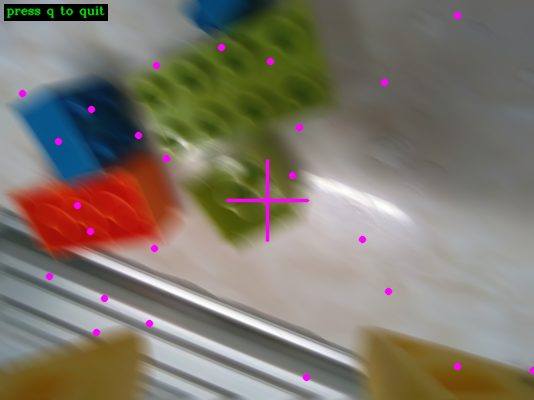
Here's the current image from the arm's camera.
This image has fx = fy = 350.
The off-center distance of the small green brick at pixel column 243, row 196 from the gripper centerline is 0.1 inches left.
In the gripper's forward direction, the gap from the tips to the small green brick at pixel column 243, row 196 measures 2.1 inches.
